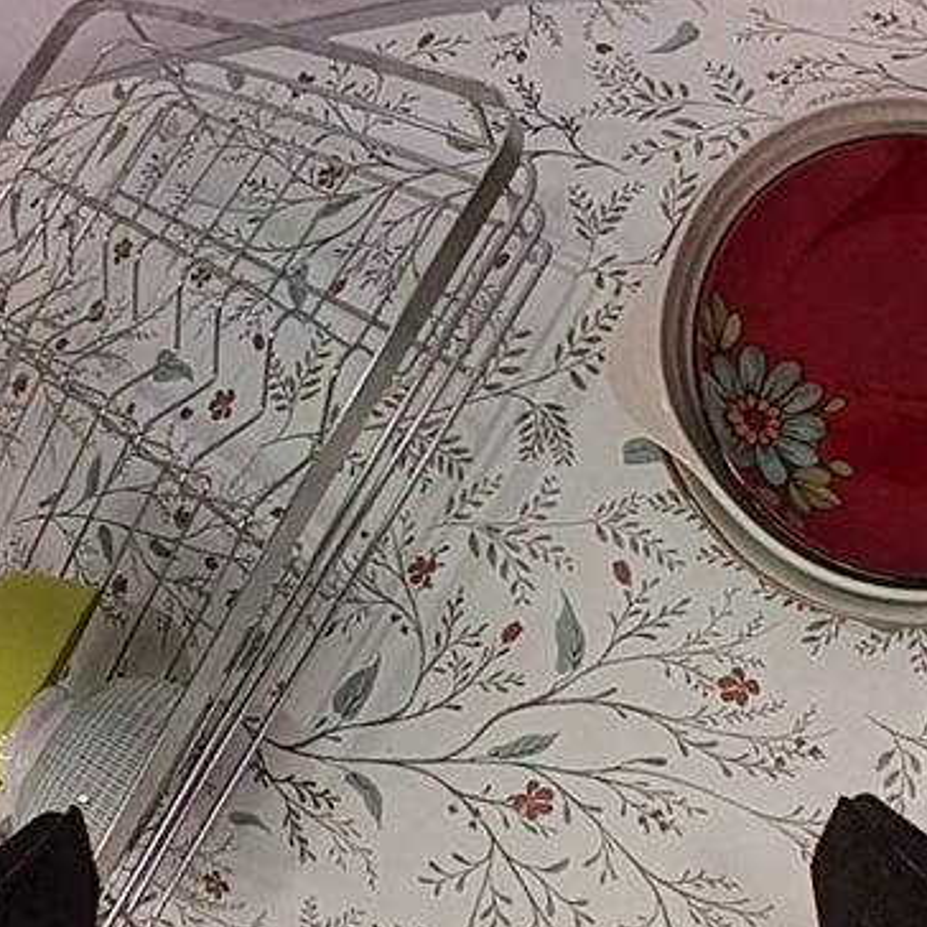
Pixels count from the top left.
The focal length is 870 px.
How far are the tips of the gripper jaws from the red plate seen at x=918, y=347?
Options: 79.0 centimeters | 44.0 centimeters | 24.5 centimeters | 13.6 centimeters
24.5 centimeters
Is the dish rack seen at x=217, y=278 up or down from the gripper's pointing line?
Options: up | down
down
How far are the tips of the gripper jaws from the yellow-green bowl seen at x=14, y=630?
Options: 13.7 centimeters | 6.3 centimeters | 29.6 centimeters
29.6 centimeters
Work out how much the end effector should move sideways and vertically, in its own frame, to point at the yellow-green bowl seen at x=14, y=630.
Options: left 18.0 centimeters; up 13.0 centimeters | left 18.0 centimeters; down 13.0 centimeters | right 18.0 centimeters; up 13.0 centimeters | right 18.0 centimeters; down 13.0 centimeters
left 18.0 centimeters; down 13.0 centimeters
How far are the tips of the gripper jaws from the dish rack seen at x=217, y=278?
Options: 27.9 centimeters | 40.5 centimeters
40.5 centimeters
